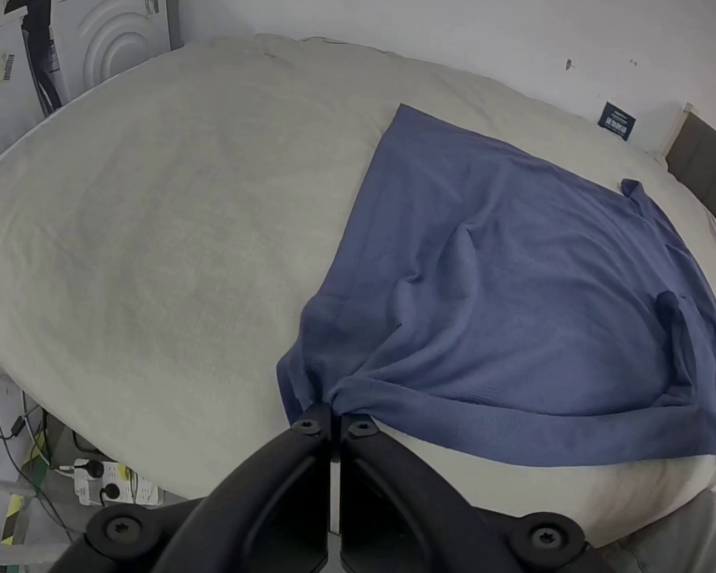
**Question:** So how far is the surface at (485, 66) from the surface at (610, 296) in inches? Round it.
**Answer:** 41 inches

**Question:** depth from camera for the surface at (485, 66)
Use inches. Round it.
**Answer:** 34 inches

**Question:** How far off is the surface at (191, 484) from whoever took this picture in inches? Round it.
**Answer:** 5 inches

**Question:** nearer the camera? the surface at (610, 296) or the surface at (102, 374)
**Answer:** the surface at (102, 374)

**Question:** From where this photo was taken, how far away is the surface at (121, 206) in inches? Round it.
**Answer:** 10 inches

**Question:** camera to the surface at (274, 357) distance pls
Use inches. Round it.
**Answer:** 7 inches

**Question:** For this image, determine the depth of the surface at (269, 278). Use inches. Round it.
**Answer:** 9 inches

